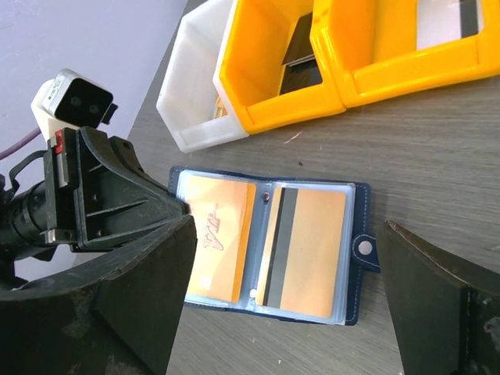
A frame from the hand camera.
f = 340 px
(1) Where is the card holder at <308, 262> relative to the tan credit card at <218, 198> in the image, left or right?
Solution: right
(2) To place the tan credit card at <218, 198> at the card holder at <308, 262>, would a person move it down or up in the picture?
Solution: down
